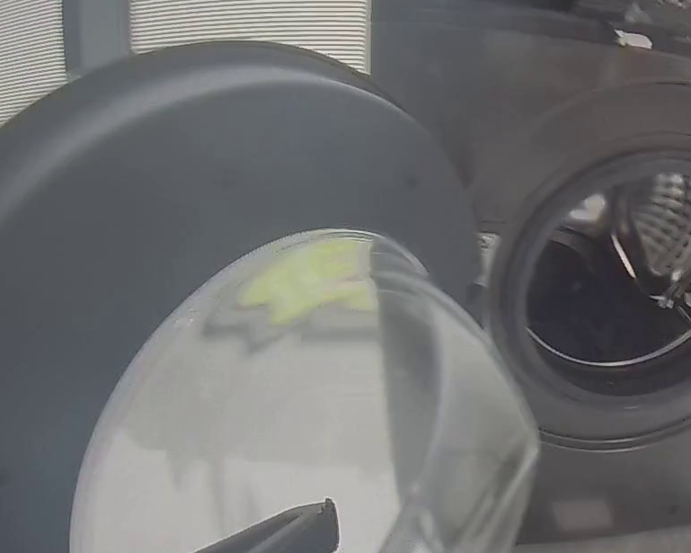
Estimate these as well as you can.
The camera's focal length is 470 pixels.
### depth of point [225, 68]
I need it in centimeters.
about 18.2 centimeters

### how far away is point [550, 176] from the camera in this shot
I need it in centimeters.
about 38.3 centimeters

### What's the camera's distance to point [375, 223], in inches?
about 10.5 inches

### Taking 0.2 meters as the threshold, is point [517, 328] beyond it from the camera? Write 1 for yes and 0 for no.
1

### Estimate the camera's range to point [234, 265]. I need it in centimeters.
about 20.0 centimeters

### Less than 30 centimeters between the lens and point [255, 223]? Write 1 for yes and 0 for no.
1

